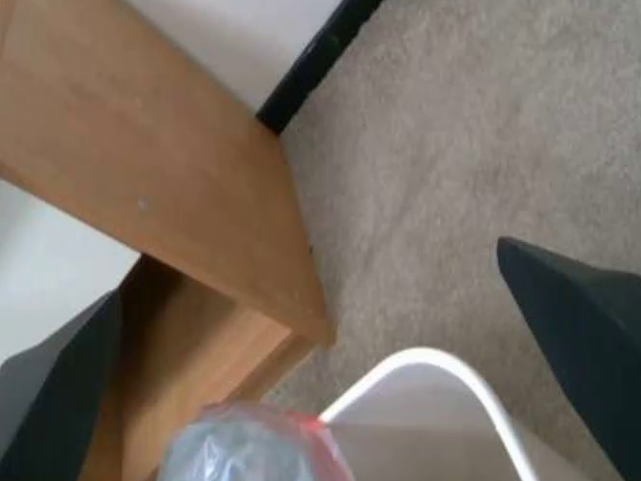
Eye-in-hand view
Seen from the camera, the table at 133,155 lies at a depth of forty-six centimetres.
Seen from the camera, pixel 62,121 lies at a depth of forty centimetres.
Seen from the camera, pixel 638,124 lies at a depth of forty-five centimetres.
